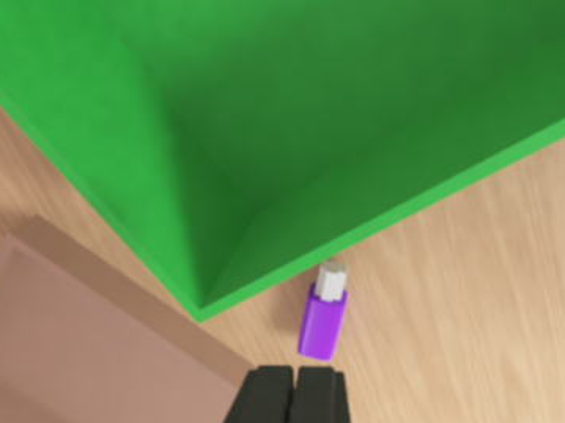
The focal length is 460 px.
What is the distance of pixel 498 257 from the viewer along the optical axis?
0.189 meters

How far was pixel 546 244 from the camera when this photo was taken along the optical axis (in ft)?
0.594

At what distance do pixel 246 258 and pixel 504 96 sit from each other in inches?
3.87

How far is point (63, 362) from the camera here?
0.900 feet

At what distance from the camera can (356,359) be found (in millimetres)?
232

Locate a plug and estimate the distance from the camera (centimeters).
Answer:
(323, 312), 20.4 centimeters

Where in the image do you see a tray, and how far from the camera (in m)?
(84, 364), 0.271 m

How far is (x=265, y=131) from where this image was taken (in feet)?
0.603

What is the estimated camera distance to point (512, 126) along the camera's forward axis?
110 mm

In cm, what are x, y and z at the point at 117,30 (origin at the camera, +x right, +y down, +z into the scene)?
(-6.2, -6.9, 17.9)

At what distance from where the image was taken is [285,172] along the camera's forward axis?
0.623ft

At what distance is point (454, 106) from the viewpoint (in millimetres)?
154

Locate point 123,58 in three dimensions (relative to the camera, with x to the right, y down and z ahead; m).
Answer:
(-0.059, -0.058, 0.176)
